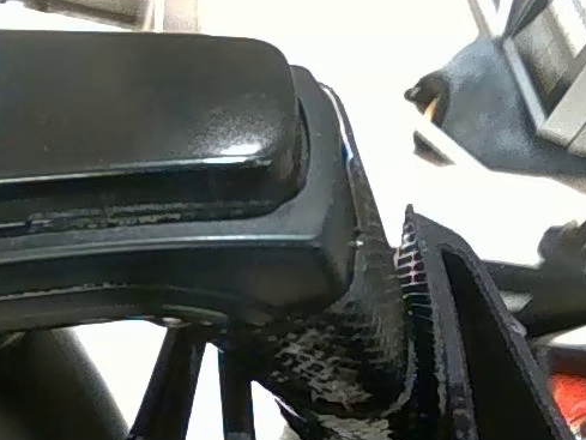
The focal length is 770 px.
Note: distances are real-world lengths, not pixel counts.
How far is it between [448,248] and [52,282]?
2.65 inches

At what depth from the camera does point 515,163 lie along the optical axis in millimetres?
560

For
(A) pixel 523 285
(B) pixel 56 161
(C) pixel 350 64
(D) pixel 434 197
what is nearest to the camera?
(B) pixel 56 161

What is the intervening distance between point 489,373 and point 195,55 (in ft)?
0.18

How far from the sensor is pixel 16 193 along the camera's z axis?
2.95 inches

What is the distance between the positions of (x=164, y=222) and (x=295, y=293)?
0.61 inches

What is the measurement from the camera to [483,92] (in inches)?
21.83

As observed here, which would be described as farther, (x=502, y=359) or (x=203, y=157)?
(x=502, y=359)

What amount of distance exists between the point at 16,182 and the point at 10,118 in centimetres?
1.0

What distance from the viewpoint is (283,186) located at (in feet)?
0.26

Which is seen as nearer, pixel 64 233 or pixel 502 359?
pixel 64 233

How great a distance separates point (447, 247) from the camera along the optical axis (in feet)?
0.41

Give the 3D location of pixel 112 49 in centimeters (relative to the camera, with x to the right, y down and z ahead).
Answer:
(-2.2, -2.0, 9.2)

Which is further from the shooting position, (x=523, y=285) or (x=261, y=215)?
(x=523, y=285)

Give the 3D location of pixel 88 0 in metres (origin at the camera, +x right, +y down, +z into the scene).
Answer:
(-0.440, -0.465, 1.677)

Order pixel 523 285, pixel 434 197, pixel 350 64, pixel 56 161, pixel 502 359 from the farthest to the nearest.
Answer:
pixel 350 64
pixel 434 197
pixel 523 285
pixel 502 359
pixel 56 161

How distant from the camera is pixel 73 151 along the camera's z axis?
7.8cm

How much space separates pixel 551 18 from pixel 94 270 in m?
0.54

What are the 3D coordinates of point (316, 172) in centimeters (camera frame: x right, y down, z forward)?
(0.2, -0.5, 8.5)

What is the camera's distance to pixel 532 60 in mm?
577

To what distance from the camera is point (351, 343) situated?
8.9 cm

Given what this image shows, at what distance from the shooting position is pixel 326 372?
91mm
